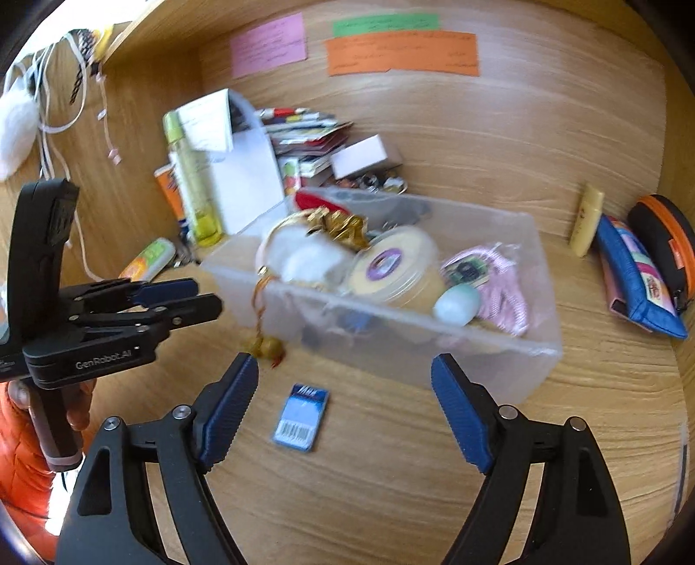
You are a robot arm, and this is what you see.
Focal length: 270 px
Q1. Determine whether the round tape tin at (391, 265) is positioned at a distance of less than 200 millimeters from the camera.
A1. Yes.

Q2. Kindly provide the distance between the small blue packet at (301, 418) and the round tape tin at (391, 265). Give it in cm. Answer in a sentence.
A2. Measured in 3D, the distance from the small blue packet at (301, 418) to the round tape tin at (391, 265) is 11.9 centimeters.

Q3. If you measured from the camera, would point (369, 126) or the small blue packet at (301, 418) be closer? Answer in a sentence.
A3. Of point (369, 126) and the small blue packet at (301, 418), the shallower in depth is the small blue packet at (301, 418).

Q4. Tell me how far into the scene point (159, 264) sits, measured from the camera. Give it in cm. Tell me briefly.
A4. Point (159, 264) appears at a camera distance of 32.9 centimeters.

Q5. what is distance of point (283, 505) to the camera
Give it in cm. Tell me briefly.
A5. The depth of point (283, 505) is 12.3 centimeters.

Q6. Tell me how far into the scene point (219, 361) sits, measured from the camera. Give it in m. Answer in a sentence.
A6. From the viewpoint of this photo, point (219, 361) is 0.214 meters away.

